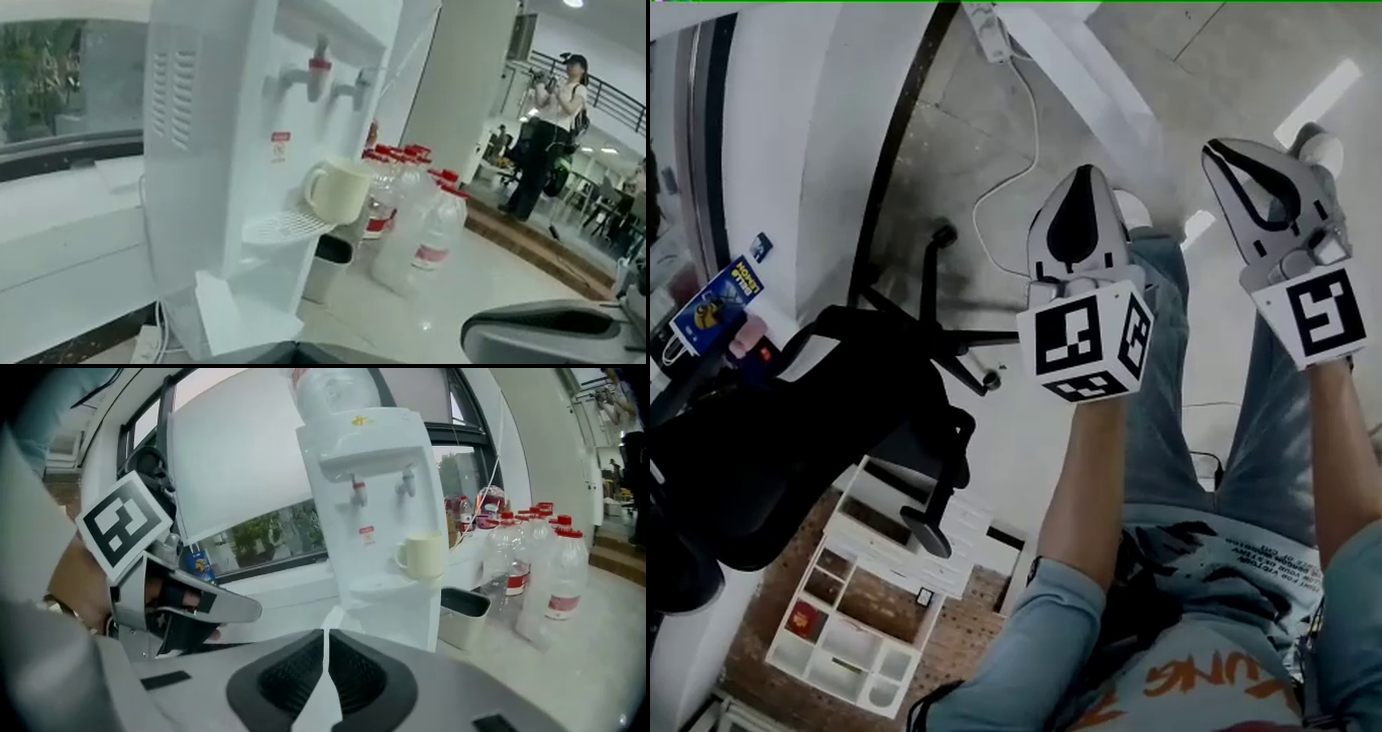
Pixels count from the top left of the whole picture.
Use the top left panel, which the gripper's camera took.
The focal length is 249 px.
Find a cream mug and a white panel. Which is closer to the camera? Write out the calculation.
Cream mug: at (338, 191), depth ≈ 37.6 cm
White panel: at (223, 312), depth ≈ 29.8 cm
Depths: 29.8 < 37.6
Closer to the camera: white panel
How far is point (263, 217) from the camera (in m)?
0.37
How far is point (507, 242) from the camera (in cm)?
159.8
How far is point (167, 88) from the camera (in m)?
0.30
